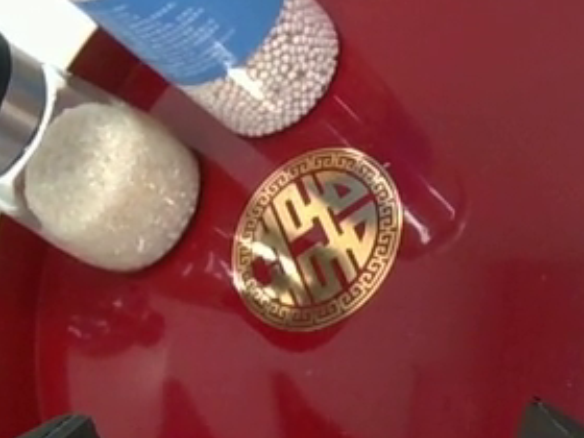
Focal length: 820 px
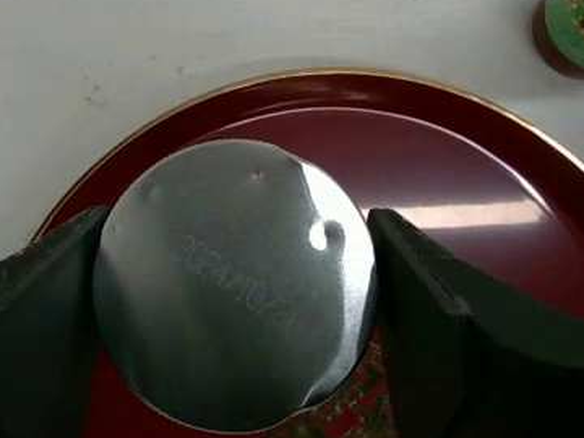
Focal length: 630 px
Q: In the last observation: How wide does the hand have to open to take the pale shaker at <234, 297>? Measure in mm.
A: 56 mm
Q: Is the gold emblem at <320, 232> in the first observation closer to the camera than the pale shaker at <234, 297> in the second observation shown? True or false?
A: false
